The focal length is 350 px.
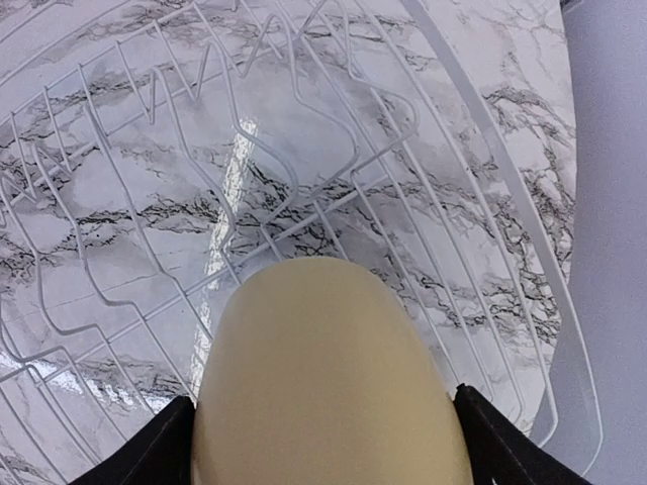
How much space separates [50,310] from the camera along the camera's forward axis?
0.191m

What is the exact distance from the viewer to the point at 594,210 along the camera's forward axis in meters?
0.271

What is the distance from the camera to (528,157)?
0.261 metres

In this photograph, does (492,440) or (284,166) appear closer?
(492,440)

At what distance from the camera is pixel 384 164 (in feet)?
0.772

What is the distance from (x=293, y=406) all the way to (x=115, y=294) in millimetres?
183

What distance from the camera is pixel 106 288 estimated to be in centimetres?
20.0

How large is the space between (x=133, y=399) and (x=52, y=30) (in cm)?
29.3

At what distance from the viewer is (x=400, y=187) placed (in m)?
0.237

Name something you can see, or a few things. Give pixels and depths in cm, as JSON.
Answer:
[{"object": "yellow mug", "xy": [329, 384], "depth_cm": 7.3}, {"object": "dish rack", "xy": [303, 100], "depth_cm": 22.6}]

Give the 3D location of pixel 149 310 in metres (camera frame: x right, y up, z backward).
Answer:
(-0.107, -0.046, -0.205)

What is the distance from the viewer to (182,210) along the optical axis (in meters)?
0.210

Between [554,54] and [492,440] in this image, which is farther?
[554,54]

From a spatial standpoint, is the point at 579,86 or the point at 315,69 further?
the point at 579,86

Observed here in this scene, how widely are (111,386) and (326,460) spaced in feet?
0.681

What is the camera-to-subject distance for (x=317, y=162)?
0.227 metres

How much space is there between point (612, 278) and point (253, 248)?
1.059 feet

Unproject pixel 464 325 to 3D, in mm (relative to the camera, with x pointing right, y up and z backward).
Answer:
(103, -60, -222)
